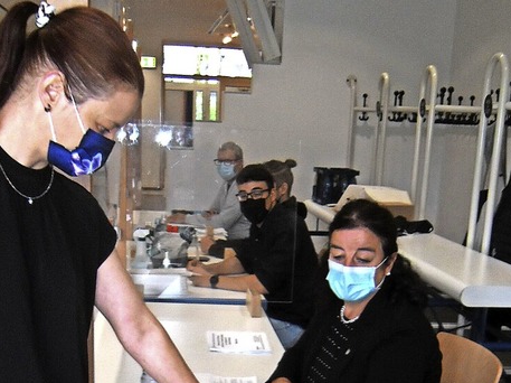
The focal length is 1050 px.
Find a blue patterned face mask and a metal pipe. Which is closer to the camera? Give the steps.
Blue patterned face mask: pixel (82, 152), depth: about 198.1 cm
Metal pipe: pixel (495, 153), depth: about 436.8 cm
Compare the depths: 198.1 < 436.8
Answer: blue patterned face mask
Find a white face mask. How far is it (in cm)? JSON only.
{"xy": [352, 280], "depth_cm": 281.3}
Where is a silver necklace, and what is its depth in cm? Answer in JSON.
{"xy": [12, 185], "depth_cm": 195.0}
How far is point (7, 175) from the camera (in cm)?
194.6
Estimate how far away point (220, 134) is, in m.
4.298
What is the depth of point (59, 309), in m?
2.000
